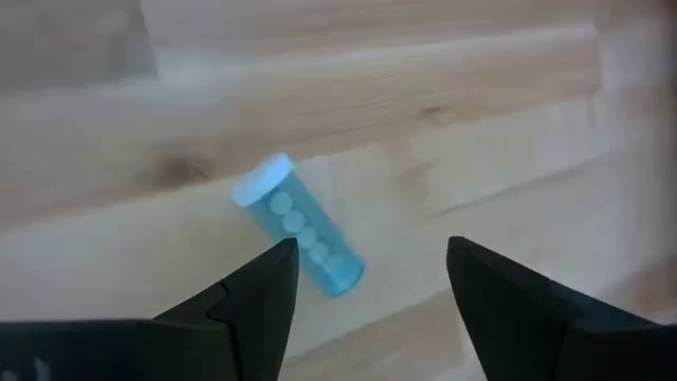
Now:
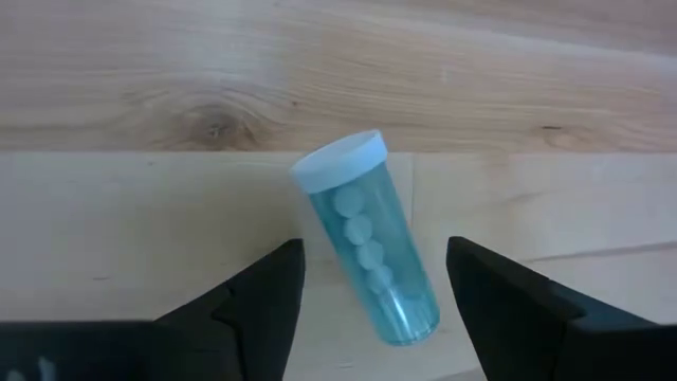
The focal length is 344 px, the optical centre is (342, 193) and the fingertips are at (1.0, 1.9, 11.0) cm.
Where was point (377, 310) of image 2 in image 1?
[320, 276]
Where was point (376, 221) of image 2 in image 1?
[306, 212]
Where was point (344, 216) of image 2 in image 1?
[279, 214]
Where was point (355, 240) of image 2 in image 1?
[290, 229]
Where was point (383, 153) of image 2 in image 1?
[289, 167]
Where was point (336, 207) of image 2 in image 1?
[272, 209]
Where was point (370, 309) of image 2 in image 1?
[314, 276]
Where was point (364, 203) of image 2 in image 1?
[292, 202]
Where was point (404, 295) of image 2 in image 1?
[338, 262]
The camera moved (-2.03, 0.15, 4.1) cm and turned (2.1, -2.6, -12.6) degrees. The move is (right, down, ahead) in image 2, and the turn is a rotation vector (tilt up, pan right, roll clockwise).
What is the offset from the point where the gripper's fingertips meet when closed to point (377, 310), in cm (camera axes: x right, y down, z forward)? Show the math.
Same point in image 1: (320, 276)
Lens distortion: small
With the camera's turn undone = (320, 276) rotated by (-2.1, 2.6, 12.6) degrees = (316, 284)
Shift in x = 316 − 377 = -61 px
Pixels from centre = 316 − 342 = -26 px
Depth = (focal length × move right − pixels from centre × move ahead) / shift = (344 × (-2.03) − (-26) × 4.1) / (-61) = (-698.32 − (-106.6)) / (-61) = -591.72 / (-61) = 9.7 cm
Right of the camera = (x − centre x) × depth / focal length = (377 − 342) × 9.7 / 344 = 1.0 cm
Down from the camera = (y − centre y) × depth / focal length = (310 − 193) × 9.7 / 344 = 3.3 cm
From the fingertips = (right, down, depth) − fingertips = (1.0, 3.3, 9.7) − (1.0, 1.9, 11.0) = (0.0, 1.4, -1.3) cm
Between the fingers? yes
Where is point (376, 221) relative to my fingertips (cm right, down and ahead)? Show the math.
Same point in image 1: (306, 212)
Lens distortion: small
With the camera's turn undone = (306, 212) rotated by (-2.1, 2.6, 12.6) degrees = (317, 218)
Shift in x = 317 − 376 = -59 px
Pixels from centre = 317 − 342 = -25 px
Depth = (focal length × move right − pixels from centre × move ahead) / shift = (344 × (-2.03) − (-25) × 4.1) / (-59) = (-698.32 − (-102.5)) / (-59) = -595.82 / (-59) = 10.1 cm
Right of the camera = (x − centre x) × depth / focal length = (376 − 342) × 10.1 / 344 = 1.0 cm
Down from the camera = (y − centre y) × depth / focal length = (221 − 193) × 10.1 / 344 = 0.8 cm
From the fingertips = (right, down, depth) − fingertips = (1.0, 0.8, 10.1) − (1.0, 1.9, 11.0) = (0.0, -1.1, -0.9) cm
Between the fingers? maybe
